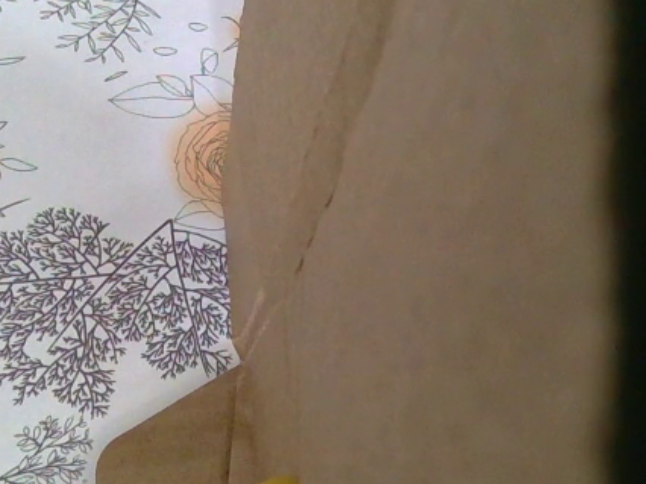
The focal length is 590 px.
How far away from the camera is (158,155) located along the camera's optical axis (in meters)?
0.181

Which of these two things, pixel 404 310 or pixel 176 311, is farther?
pixel 176 311

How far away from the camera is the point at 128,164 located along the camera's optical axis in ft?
0.583

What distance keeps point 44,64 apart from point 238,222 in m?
0.089

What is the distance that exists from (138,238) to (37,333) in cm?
3.8

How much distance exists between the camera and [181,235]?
0.171 metres

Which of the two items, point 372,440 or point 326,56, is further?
point 326,56

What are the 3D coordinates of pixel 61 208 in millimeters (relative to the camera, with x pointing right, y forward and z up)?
(-75, 167, 10)

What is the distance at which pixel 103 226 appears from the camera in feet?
0.550

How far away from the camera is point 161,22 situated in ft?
0.667

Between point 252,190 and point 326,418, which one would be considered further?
point 252,190

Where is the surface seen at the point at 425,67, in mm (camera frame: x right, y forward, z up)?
(10, 61, 17)

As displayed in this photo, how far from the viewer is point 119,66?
0.192m

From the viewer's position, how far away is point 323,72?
9.1 centimetres

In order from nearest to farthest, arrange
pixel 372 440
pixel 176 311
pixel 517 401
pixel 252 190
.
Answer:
pixel 517 401 < pixel 372 440 < pixel 252 190 < pixel 176 311

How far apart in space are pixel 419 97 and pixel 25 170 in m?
0.145

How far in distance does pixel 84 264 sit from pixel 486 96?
0.453ft

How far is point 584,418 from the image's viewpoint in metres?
0.037

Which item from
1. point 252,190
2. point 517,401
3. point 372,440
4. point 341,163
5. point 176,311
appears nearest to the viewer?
point 517,401

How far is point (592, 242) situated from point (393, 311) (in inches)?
1.04

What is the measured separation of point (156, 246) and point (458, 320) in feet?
0.433

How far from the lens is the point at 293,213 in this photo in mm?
108

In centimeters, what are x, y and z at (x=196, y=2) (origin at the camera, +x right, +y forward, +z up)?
(-4.4, 21.0, 8.3)
